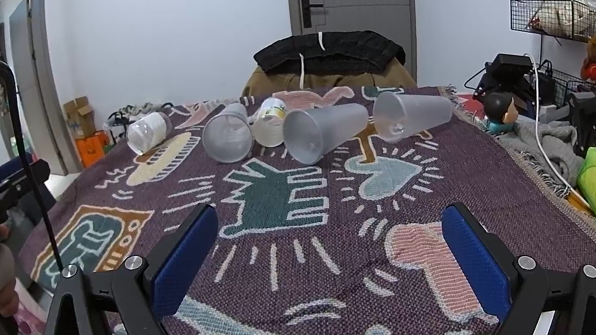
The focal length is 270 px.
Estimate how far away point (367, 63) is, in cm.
78.6
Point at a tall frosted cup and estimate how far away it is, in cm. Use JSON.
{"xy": [229, 139], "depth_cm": 41.9}
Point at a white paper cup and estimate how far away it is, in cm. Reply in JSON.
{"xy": [272, 120], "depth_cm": 45.4}
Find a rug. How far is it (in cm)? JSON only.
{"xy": [281, 242], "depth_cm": 26.1}
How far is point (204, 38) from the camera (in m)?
1.71
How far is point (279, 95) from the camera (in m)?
0.64
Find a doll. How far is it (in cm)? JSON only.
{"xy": [501, 107], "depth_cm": 39.3}
